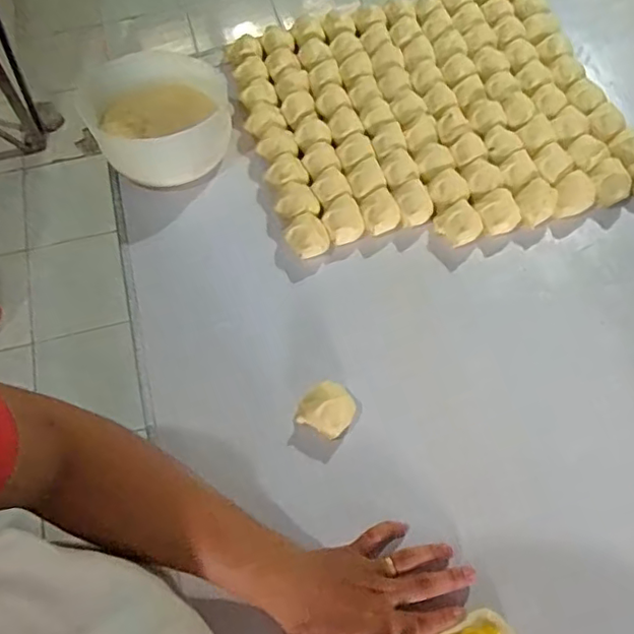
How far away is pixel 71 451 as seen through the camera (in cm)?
42.9

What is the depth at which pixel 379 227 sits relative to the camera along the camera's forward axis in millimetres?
702

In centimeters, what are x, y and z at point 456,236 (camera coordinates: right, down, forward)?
(16.1, -9.3, 68.9)

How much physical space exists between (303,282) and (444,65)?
0.36 metres

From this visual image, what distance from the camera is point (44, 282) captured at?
5.891 feet

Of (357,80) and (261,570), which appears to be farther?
(357,80)

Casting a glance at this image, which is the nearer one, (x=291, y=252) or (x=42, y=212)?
(x=291, y=252)

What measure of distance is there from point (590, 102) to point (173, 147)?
1.690 ft

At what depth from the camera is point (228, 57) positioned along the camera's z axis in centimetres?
83.9

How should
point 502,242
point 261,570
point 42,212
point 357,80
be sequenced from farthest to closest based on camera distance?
point 42,212 → point 357,80 → point 502,242 → point 261,570

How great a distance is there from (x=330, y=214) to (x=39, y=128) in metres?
1.70

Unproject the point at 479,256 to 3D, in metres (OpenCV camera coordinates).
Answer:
(0.189, -0.071, 0.698)

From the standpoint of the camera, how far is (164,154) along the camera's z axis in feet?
2.31

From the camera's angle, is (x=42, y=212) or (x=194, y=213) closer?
(x=194, y=213)

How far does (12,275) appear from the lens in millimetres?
1781

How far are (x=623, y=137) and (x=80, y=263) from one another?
1525 millimetres

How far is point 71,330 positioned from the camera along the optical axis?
160.2 centimetres

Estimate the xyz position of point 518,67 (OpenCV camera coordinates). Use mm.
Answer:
(262, -324, 777)

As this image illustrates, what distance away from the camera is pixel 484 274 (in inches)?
27.19

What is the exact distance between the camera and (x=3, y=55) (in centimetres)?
205.2

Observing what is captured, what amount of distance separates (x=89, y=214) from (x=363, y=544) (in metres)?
1.56

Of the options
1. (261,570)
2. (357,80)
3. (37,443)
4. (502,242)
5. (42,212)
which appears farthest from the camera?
(42,212)

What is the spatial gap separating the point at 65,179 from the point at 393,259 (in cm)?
152.7
